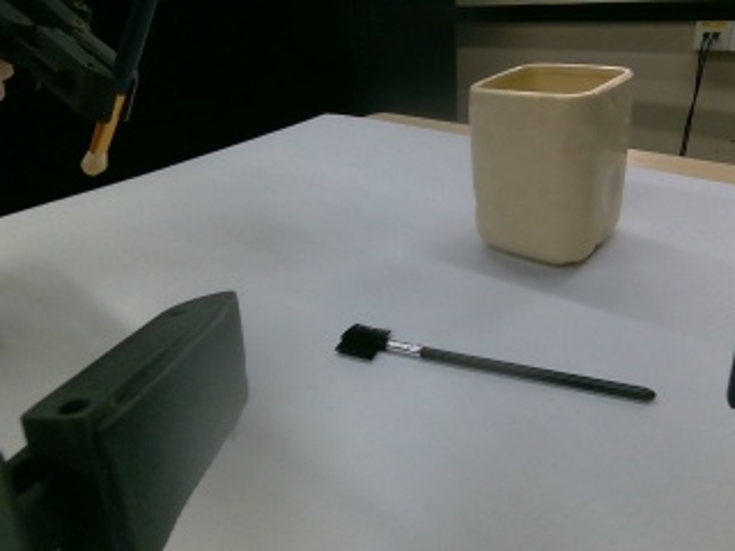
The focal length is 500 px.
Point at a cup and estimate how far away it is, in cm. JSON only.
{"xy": [550, 109], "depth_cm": 26.8}
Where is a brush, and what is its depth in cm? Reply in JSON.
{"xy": [364, 340], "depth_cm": 27.6}
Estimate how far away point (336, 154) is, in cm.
56.3
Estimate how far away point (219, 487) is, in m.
0.21
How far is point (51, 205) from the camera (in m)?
0.51
